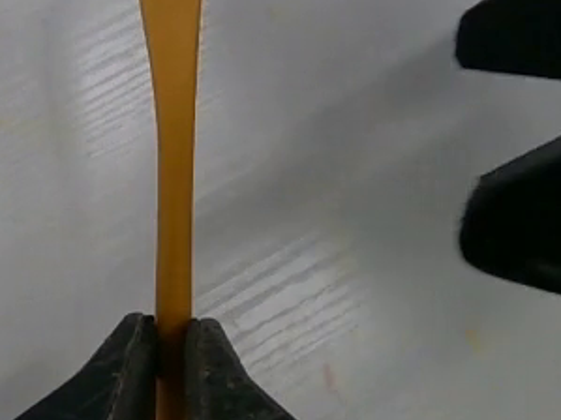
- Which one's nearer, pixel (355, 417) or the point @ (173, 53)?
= point @ (173, 53)
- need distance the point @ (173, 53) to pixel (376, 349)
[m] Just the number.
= 0.133
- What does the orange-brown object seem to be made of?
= It looks like plastic or a similar smooth material, though the photo doesn't make it certain.
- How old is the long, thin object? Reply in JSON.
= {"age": null, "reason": "The photo doesn't show how old the object is."}
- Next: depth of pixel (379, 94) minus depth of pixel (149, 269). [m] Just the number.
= 0.035
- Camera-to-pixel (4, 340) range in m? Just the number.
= 0.191
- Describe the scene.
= A long, narrow orange-brown object runs down the left side of the view, with its lower part between two dark, pointed jaws. Two more black, finger-like shapes reach in from the right edge. Behind them is a pale grey surface with streaks of reflected light and a few faint coloured marks.
